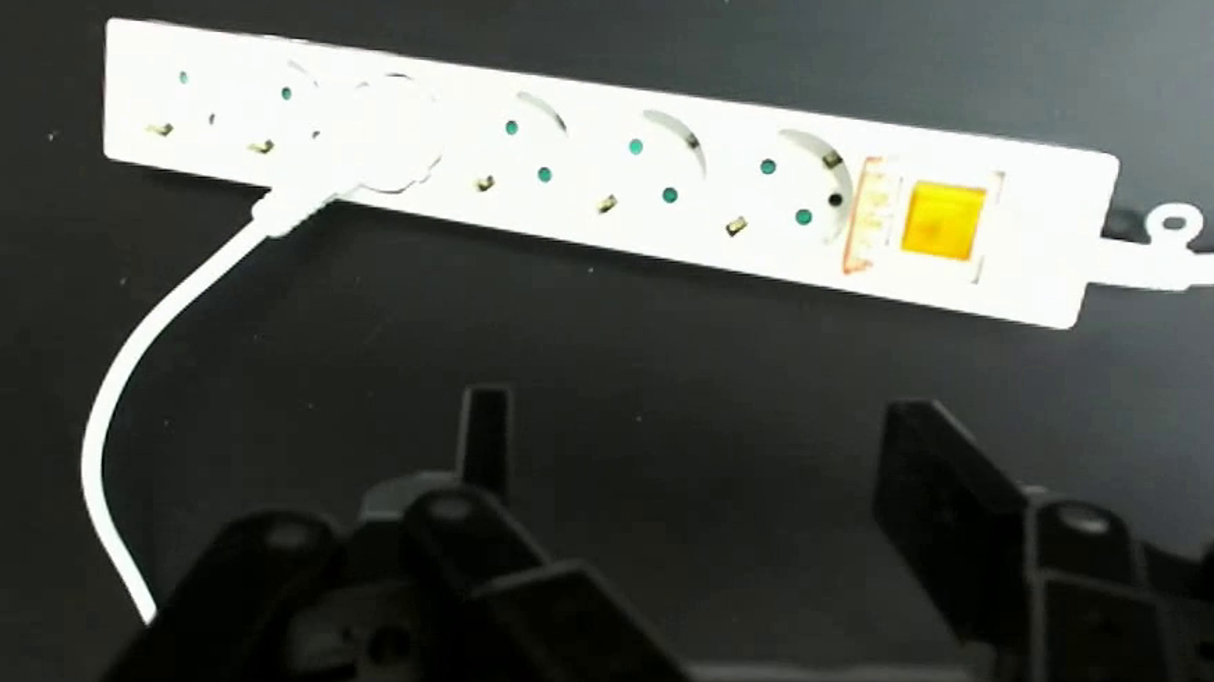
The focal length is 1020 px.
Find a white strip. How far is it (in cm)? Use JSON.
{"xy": [1032, 237], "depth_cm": 28.9}
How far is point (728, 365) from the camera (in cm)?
35.6
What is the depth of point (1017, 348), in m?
0.326
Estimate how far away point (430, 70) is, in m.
0.330
